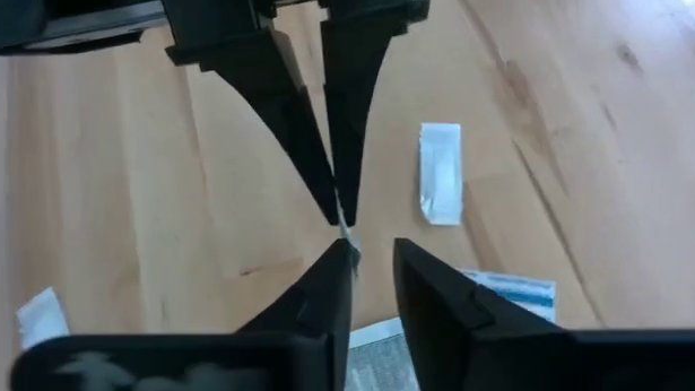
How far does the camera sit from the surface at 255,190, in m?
0.209 meters

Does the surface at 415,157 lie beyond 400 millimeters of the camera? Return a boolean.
false

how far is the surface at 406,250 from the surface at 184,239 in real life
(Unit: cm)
15.1 centimeters

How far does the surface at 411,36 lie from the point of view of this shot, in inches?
9.1 inches

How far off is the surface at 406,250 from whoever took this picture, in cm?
9.7 centimeters

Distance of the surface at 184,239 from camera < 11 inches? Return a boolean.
true

